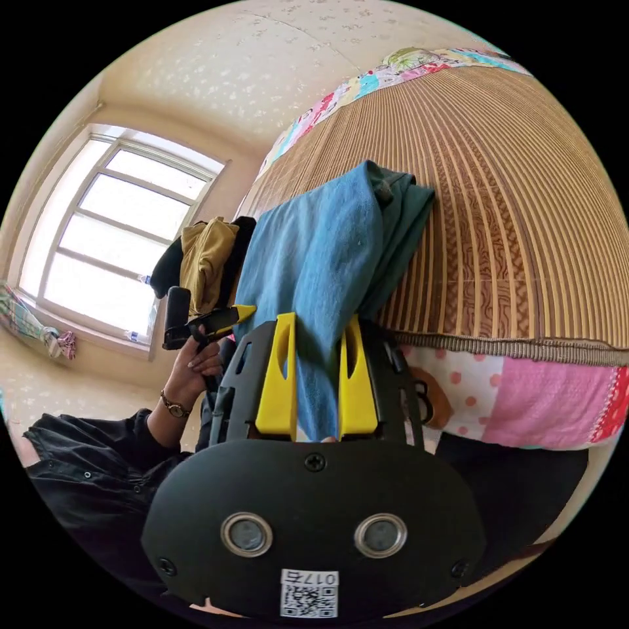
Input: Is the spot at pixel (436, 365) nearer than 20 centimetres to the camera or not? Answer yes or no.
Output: yes
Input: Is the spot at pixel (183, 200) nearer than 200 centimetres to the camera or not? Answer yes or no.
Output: yes
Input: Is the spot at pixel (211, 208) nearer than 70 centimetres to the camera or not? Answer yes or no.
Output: no
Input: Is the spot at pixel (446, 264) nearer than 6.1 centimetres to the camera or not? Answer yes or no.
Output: no
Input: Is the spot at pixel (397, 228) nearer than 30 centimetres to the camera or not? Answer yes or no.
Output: yes
